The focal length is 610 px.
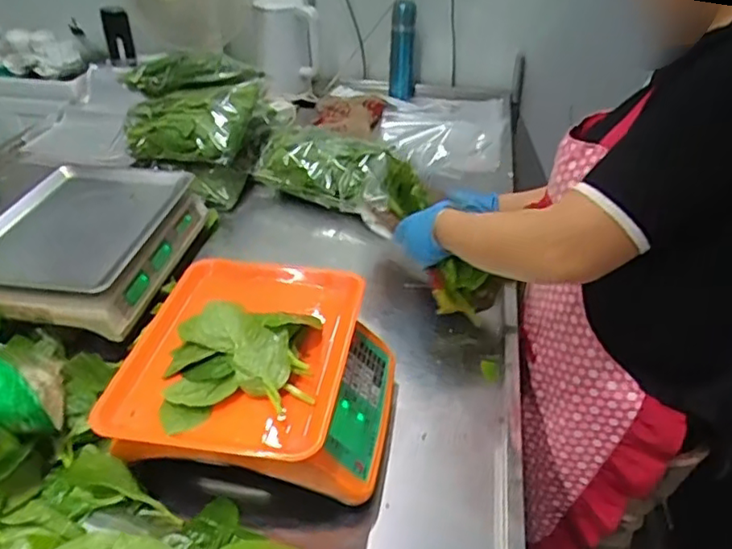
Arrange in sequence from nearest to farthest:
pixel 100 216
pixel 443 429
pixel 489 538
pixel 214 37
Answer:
pixel 489 538 → pixel 443 429 → pixel 100 216 → pixel 214 37

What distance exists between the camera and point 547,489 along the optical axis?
841mm

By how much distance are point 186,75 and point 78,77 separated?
0.48 metres

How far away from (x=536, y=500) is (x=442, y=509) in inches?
10.67

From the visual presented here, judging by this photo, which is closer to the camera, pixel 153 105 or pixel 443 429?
pixel 443 429

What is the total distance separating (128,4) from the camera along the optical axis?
1.29 meters

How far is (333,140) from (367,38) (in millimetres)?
351

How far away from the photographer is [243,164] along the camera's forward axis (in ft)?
3.67

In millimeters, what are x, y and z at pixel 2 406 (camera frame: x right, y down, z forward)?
(-362, 132, 609)

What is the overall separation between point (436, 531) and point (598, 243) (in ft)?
1.10

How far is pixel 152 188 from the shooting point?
0.95 meters

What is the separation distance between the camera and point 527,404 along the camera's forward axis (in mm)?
843

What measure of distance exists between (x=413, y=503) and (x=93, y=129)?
43.95 inches

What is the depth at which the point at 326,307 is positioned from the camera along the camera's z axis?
0.72 m

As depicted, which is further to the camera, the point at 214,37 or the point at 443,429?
the point at 214,37

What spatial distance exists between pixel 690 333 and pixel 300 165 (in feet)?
2.27

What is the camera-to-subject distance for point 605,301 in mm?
900

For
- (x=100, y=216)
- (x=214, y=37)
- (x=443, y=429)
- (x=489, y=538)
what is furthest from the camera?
(x=214, y=37)

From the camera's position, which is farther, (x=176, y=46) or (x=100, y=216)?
(x=176, y=46)

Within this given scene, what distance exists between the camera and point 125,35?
4.375 ft

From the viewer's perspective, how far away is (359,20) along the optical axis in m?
1.30

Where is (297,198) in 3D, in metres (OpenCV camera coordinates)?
(-0.123, -0.137, 1.103)

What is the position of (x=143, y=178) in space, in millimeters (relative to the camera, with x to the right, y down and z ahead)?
(-352, -152, 970)
